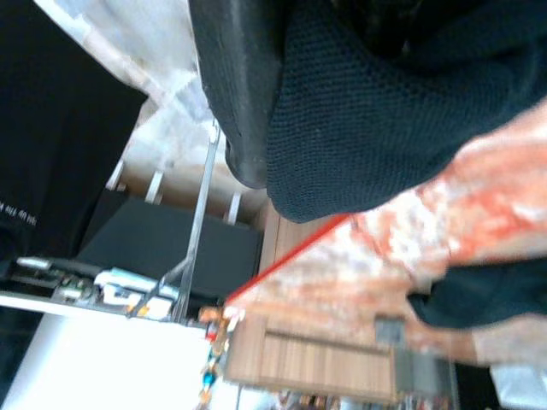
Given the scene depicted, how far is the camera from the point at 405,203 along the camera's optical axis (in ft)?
1.020

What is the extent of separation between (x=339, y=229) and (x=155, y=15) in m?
0.944

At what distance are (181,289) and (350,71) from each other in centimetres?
71.6

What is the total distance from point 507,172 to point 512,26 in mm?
216

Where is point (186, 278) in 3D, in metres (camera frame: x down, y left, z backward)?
(0.144, 0.188, -0.733)

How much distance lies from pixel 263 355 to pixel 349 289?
0.774 m

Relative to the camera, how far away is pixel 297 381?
1202 mm

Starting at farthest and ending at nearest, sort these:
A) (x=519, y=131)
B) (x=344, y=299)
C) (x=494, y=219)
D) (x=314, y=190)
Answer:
(x=344, y=299)
(x=494, y=219)
(x=519, y=131)
(x=314, y=190)

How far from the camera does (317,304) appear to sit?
0.679 meters

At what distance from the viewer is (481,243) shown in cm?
34.8

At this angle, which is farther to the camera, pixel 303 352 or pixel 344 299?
pixel 303 352

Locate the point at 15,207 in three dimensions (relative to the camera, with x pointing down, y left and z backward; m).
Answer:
(-0.008, 0.554, -0.723)

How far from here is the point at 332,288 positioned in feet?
1.879

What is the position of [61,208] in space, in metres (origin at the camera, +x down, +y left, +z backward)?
(-0.006, 0.509, -0.808)

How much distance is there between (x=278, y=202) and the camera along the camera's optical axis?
3.16 inches

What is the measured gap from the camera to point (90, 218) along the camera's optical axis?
87.2 cm

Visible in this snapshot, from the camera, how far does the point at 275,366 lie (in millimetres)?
1205

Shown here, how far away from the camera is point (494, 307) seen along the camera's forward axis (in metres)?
0.374

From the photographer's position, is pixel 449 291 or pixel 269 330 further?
pixel 269 330

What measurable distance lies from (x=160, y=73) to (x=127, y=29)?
0.542 ft

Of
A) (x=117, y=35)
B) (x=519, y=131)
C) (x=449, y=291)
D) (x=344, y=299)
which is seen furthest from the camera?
(x=117, y=35)

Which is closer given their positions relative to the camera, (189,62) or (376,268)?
(376,268)

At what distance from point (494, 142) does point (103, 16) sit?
45.46 inches
